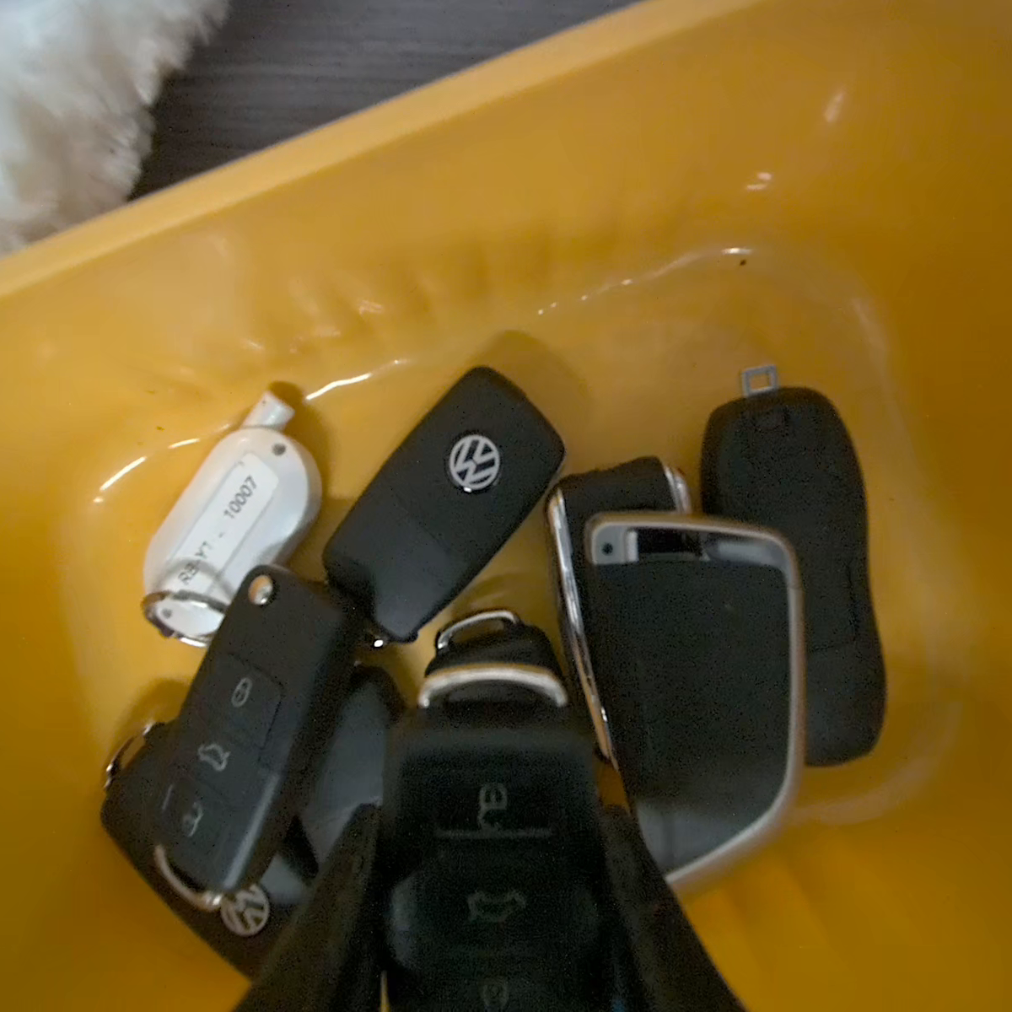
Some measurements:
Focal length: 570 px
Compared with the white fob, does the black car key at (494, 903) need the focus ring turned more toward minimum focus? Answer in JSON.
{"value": "yes"}
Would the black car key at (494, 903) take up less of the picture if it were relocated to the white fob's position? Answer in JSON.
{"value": "yes"}
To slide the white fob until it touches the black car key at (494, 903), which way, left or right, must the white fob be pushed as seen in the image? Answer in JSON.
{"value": "right"}
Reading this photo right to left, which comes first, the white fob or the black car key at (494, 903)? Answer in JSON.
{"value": "the black car key"}
